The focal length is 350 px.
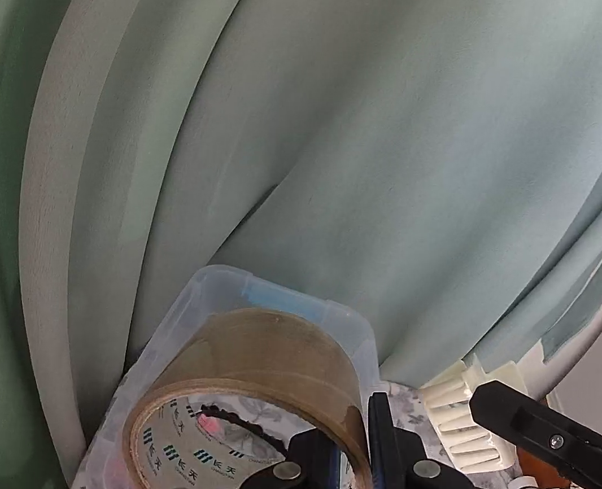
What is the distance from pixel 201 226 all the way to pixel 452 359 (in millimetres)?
388

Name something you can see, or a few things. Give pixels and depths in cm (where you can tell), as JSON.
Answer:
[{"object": "brown packing tape roll", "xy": [261, 378], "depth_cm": 9.7}, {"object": "cream clip", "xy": [465, 423]}, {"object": "clear plastic box", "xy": [261, 287]}]

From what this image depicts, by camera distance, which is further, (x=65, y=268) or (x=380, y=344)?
(x=380, y=344)

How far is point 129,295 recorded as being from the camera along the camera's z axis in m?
0.35

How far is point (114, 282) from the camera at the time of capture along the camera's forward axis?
12.57 inches

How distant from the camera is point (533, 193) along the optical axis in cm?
32.3

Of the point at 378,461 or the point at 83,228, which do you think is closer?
the point at 378,461

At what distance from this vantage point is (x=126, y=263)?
1.061ft

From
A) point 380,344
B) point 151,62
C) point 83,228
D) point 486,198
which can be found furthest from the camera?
point 380,344

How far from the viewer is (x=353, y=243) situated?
382mm

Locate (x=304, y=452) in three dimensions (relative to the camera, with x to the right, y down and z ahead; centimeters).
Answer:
(0.0, 5.8, 8.6)

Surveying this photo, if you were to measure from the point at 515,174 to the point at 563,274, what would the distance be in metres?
0.16

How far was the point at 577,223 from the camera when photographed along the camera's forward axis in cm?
34.5

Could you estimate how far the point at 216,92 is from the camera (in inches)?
11.51

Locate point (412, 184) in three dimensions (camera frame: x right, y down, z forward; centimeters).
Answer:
(11.1, -6.4, 34.0)

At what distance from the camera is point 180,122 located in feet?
0.97

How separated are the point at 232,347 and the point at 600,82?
1.418 ft

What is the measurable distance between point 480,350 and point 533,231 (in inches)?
8.23
